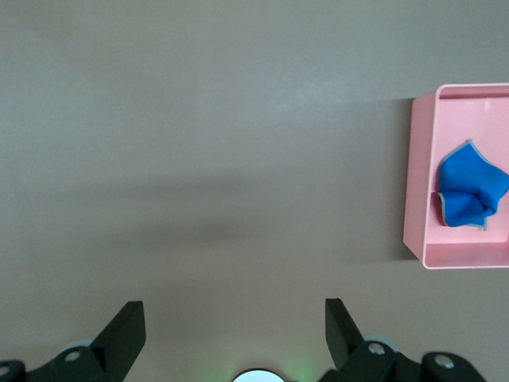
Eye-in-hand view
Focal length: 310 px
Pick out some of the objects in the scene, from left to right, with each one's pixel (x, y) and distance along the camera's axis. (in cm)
1. pink plastic bin: [442, 119], 60.4 cm
2. blue cloth: [471, 189], 56.0 cm

